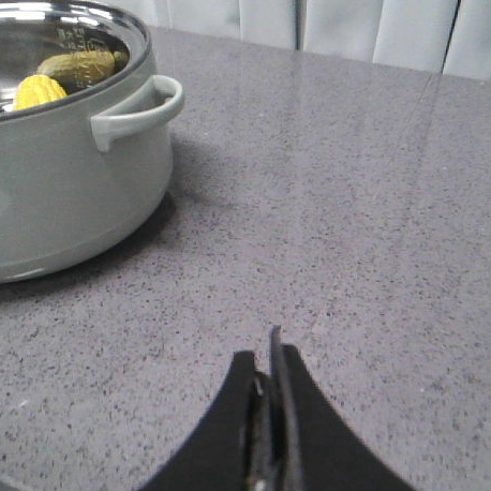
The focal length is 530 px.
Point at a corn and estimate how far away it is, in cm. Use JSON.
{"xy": [38, 90], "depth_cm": 41.9}
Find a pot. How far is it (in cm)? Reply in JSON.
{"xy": [28, 192], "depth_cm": 32.3}
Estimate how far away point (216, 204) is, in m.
0.46
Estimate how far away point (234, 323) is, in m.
0.36
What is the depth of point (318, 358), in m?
0.34
